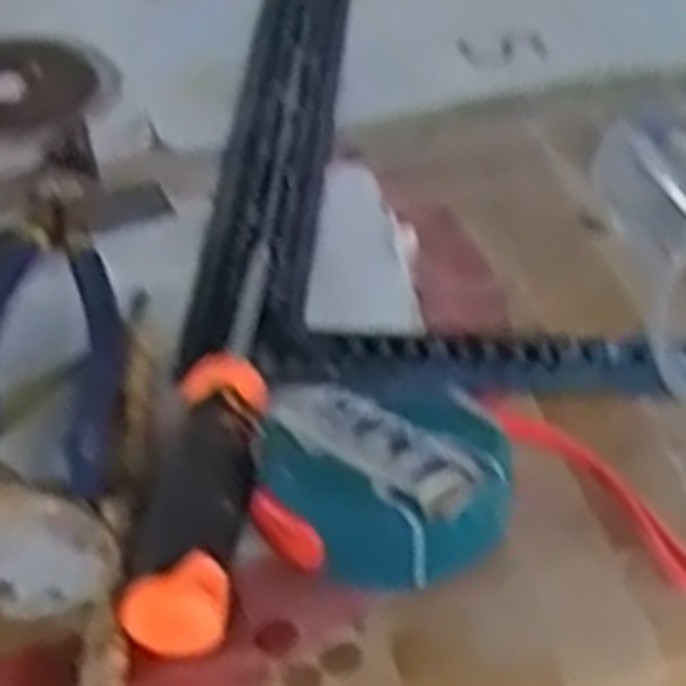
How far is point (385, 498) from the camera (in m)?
0.444
